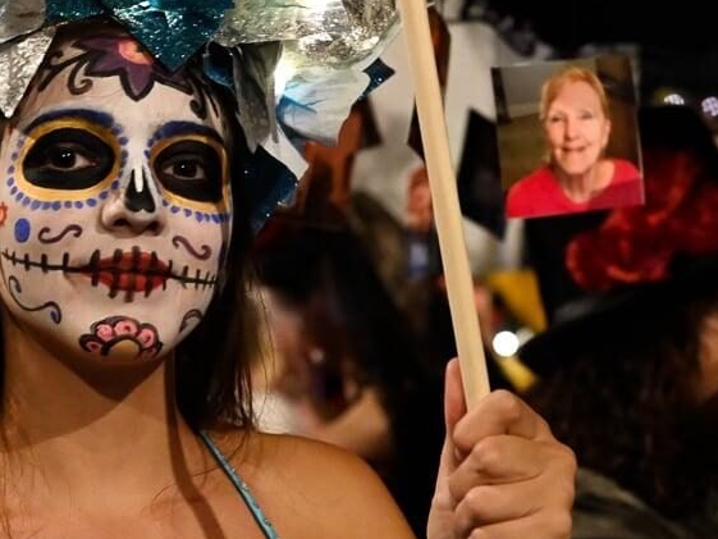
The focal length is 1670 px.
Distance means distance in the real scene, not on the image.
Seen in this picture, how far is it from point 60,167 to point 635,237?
88 centimetres

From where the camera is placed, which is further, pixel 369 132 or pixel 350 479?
pixel 369 132

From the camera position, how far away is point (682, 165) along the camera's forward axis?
6.40 ft

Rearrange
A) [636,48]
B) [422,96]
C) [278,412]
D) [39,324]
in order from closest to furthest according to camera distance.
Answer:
1. [422,96]
2. [39,324]
3. [636,48]
4. [278,412]

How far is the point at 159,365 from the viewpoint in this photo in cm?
150

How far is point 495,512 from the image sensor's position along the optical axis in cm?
124

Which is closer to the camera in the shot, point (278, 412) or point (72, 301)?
point (72, 301)

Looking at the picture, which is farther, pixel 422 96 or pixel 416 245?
pixel 416 245

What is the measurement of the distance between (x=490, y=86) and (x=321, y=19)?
358mm

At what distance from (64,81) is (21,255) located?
15cm

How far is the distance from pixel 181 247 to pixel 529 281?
2.69 feet

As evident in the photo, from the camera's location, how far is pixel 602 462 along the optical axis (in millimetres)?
2033

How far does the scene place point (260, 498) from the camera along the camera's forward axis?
1.50m

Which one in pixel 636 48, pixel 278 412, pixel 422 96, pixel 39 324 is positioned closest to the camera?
pixel 422 96

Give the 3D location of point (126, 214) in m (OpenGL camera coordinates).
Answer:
(-0.19, 0.05, -1.37)

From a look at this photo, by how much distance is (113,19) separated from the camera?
144 cm

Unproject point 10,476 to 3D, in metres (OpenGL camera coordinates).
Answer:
(-0.31, -0.18, -1.46)

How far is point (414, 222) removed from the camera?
213cm

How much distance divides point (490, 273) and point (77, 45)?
85 cm

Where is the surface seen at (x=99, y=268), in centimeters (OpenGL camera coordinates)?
(-21, 0, -138)

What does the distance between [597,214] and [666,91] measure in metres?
0.18

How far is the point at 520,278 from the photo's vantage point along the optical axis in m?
2.14

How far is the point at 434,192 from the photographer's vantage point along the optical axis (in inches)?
46.8
